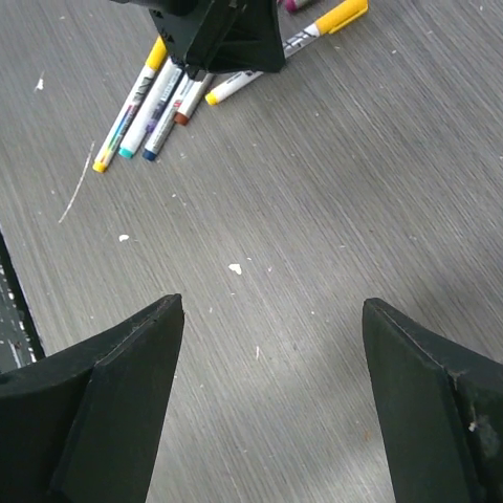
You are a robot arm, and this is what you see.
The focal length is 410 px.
depth reading for the pen near (296, 42) (cm)	32.0
gripper approach offset of the yellow cap near (335, 16) (cm)	24.8
the yellow cap near (335, 16) offset from gripper (L/R) (cm; positive means left)	-4.5
the pen near (296, 42) left-right relation to gripper	right
